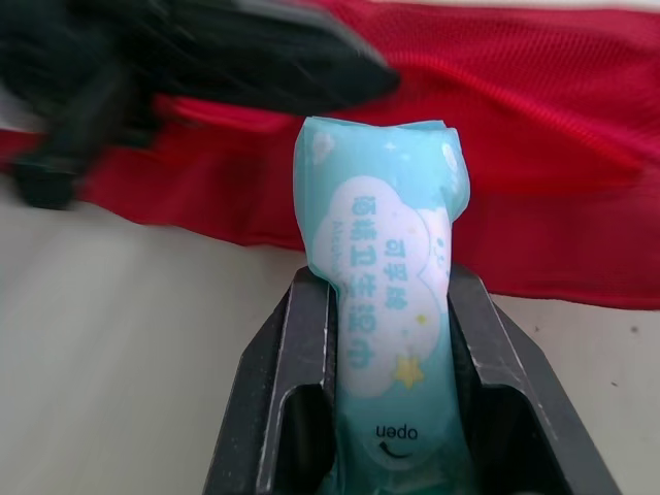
(1) The spot at pixel <334, 414> vs the spot at pixel <91, 73>, which is nearer the lens?
Solution: spot at pixel <334, 414>
(2) Looking at this photo, is the spot at pixel <250, 254> farther from the camera than the spot at pixel <493, 310>?
Solution: yes
(3) Estimate the distance from the camera to the spot at pixel <333, 183>. Answer in cm. A rough figure will do.
Solution: 7
(4) Given 5.1 cm, is the spot at pixel <176, 30> nearer the camera than that?
Solution: no
(5) Let me know the depth of the spot at pixel <431, 475>. Answer in cm. A rough figure will do.
Solution: 6
